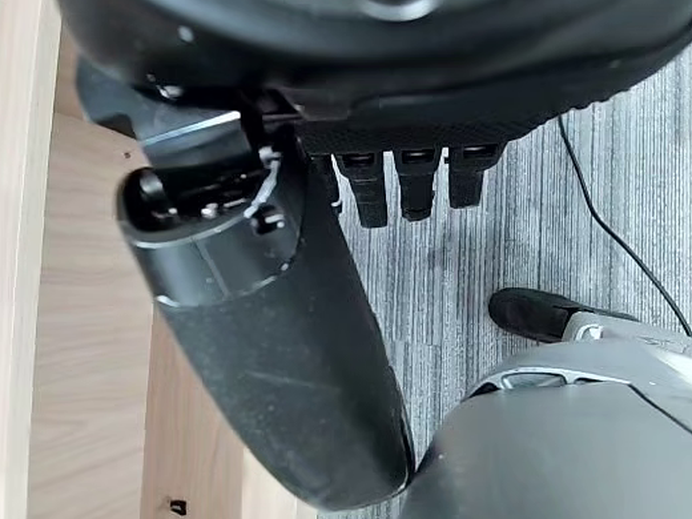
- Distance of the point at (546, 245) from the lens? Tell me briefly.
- The point at (546, 245) sits about 567 mm away.
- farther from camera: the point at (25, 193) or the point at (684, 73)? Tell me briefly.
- My answer is the point at (684, 73).
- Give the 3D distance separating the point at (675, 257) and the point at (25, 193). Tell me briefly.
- 702 mm or so.
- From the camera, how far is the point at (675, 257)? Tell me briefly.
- The point at (675, 257) sits about 510 mm away.
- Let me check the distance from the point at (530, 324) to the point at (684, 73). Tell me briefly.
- 392 mm or so.
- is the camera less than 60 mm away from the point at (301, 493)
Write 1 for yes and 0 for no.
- 0
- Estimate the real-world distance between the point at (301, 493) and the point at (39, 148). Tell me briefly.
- Approximately 351 mm.
